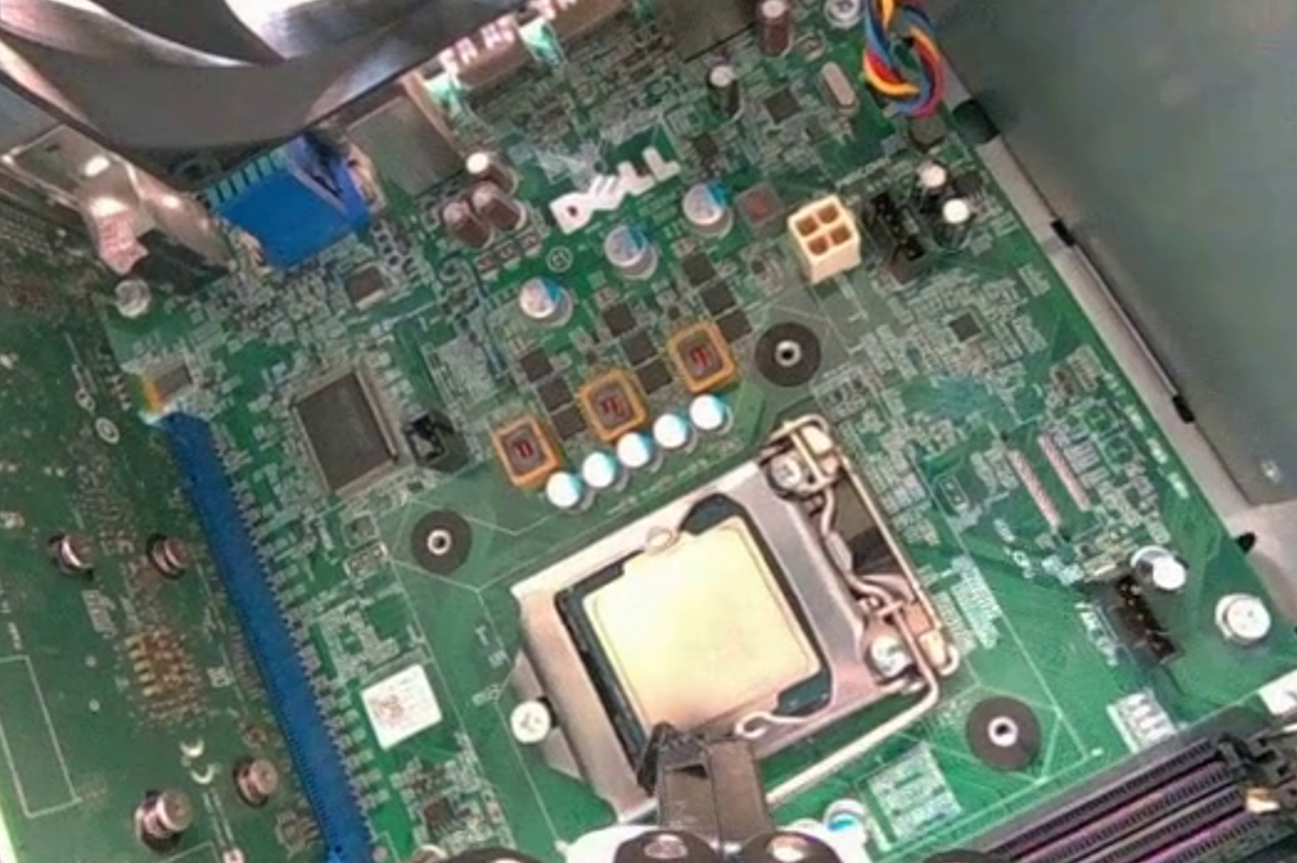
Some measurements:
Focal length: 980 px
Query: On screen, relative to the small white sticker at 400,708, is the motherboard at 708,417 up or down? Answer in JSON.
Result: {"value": "up"}
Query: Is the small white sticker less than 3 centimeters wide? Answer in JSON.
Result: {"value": true}
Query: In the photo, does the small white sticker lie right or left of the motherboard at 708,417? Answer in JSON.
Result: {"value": "left"}
